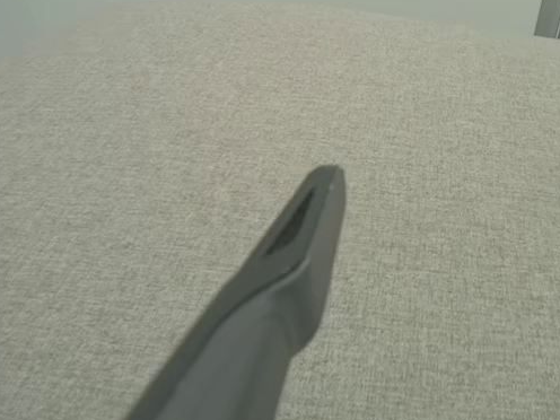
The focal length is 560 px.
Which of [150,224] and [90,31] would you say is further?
[90,31]

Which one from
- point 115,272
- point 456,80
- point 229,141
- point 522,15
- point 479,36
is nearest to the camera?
point 115,272

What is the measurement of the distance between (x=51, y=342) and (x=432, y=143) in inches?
7.28

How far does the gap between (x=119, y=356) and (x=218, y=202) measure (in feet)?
0.25

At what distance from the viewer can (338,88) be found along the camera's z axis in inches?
13.03

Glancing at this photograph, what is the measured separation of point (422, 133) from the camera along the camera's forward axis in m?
0.29

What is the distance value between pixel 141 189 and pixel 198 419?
215 millimetres

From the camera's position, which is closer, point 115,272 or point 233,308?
point 233,308

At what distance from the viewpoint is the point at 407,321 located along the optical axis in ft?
0.68

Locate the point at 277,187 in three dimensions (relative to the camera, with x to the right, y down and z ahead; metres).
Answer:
(-0.001, -0.011, 0.266)

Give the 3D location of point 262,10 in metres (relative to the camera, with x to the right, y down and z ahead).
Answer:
(-0.015, -0.160, 0.445)

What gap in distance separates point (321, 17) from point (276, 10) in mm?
38

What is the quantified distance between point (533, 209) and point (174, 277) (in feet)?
0.52

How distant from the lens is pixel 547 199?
9.65 inches

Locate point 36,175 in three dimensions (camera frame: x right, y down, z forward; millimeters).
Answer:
(-109, -17, 291)

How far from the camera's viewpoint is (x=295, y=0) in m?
0.76

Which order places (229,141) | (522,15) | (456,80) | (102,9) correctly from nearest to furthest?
(229,141) → (456,80) → (102,9) → (522,15)

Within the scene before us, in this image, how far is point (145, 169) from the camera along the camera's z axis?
0.29 meters

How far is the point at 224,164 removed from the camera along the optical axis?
28.4 centimetres

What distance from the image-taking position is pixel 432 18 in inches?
28.16

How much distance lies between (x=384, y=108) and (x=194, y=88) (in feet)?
0.37

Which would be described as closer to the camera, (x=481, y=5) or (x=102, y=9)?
(x=102, y=9)

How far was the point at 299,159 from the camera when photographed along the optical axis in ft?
0.92
